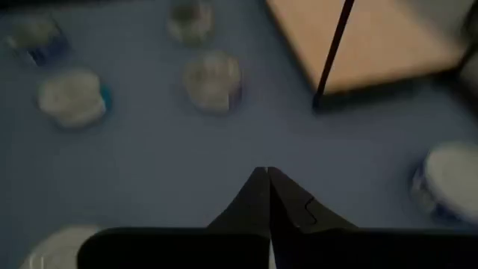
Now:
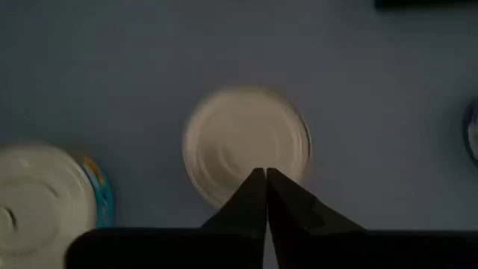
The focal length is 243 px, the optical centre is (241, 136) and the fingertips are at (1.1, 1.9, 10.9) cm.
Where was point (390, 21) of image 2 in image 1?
[328, 120]
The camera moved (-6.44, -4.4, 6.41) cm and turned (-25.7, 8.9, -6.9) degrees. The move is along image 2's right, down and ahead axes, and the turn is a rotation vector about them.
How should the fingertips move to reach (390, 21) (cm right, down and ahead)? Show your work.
In image 1: (328, 120)
Lens distortion: small
With the camera's turn undone = (328, 120) rotated by (25.7, -8.9, 6.9) degrees = (304, 13)
Disparity in x = 304 − 390 = -86 px
Pixels from centre = 304 − 241 = 63 px
Depth = (focal length × move right − pixels from centre × move ahead) / disparity = (243 × (-6.44) − 63 × 6.41) / (-86) = (-1564.92 − 403.83) / (-86) = -1968.75 / (-86) = 22.9 cm
Right of the camera ≈ 14.4 cm
Down from the camera ≈ -11.0 cm
From the fingertips = (right, down, depth) − fingertips = (14.4, -11.0, 22.9) − (1.1, 1.9, 10.9) = (13.3, -12.9, 12.0) cm
Between the fingers? no
